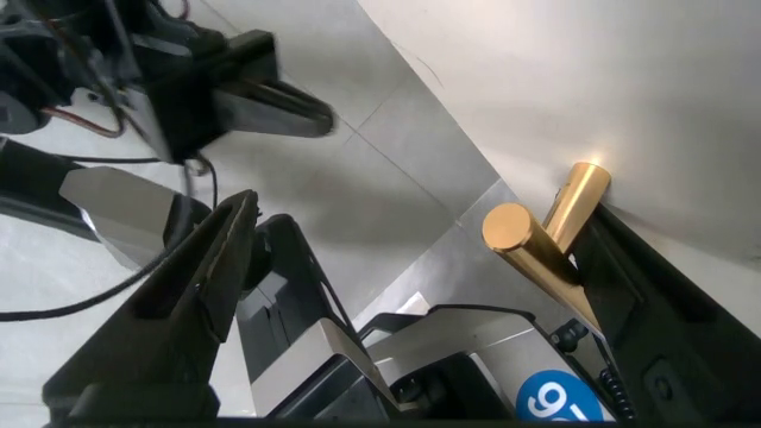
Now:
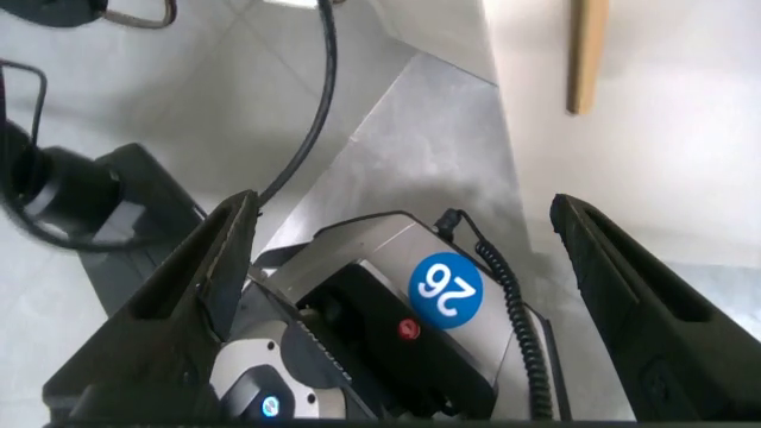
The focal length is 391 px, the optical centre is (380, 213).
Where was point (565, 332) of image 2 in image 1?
out of view
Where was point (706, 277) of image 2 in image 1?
out of view
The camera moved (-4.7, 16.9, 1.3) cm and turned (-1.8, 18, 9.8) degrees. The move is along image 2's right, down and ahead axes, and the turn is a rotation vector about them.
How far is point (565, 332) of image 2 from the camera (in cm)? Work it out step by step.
Match in image 1: out of view, so can't triangulate
Estimated depth ≈ 63.5 cm
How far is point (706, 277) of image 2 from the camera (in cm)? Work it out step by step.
Match in image 1: out of view, so can't triangulate
Estimated depth ≈ 57.0 cm
